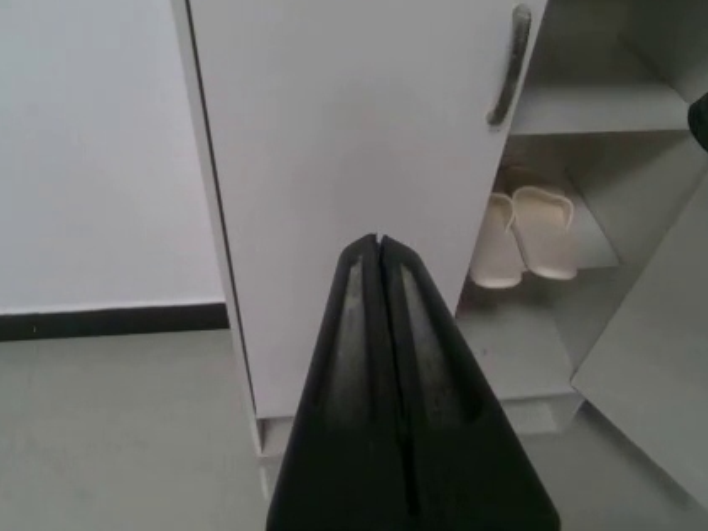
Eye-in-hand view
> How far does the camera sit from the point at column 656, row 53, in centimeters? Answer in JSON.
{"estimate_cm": 63.0}
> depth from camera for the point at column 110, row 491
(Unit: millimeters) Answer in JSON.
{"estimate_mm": 812}
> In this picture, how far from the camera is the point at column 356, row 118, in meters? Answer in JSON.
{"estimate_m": 0.416}
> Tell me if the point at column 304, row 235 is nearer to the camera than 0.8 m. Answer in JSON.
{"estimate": true}
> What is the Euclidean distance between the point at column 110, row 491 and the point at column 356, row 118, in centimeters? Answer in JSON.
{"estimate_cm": 70.4}
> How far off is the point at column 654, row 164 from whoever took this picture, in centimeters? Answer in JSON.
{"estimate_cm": 64.0}
